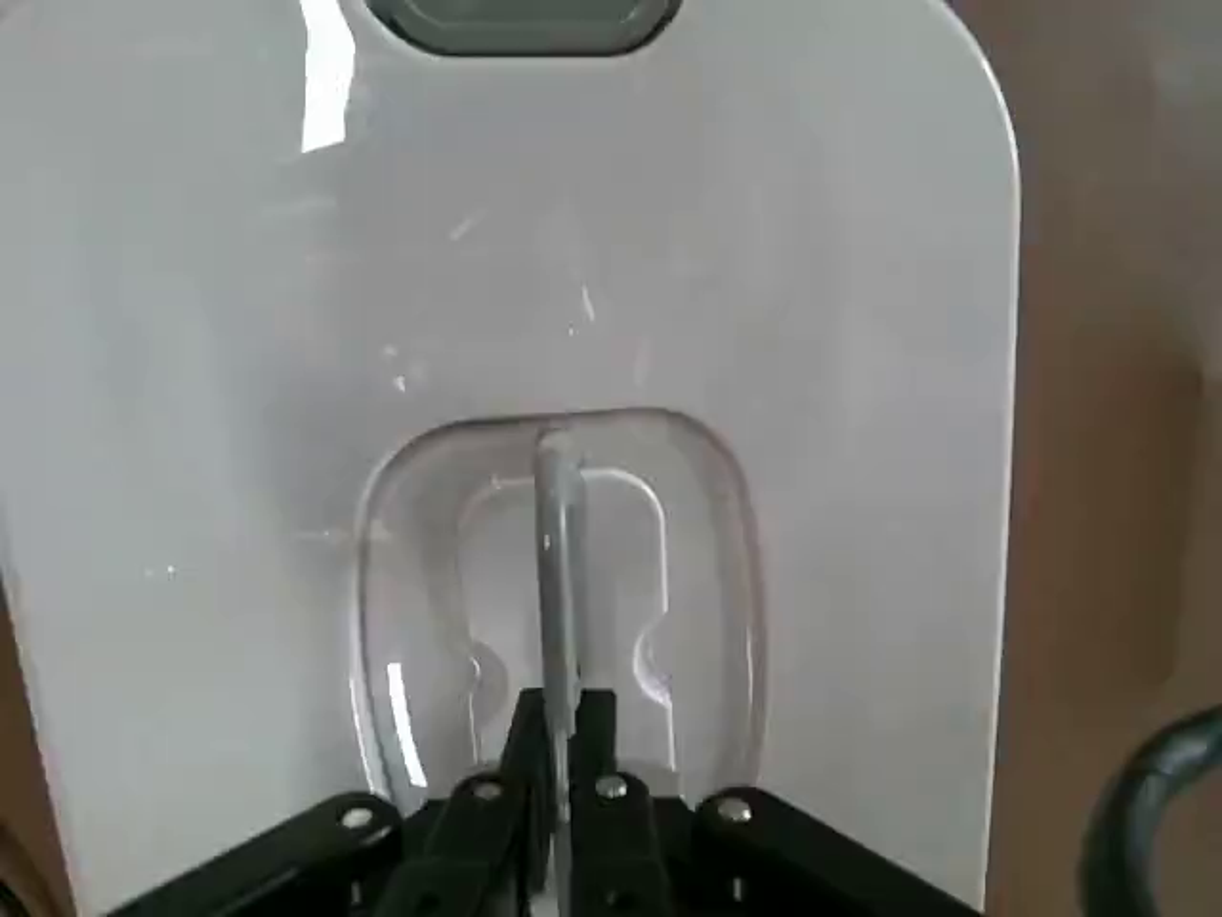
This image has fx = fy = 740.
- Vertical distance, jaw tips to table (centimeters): 17.4
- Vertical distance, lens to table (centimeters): 31.4
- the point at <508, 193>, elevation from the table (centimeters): 15.1
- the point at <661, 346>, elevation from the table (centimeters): 15.4
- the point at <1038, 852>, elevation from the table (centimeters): 0.0
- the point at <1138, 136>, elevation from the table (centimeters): 0.0
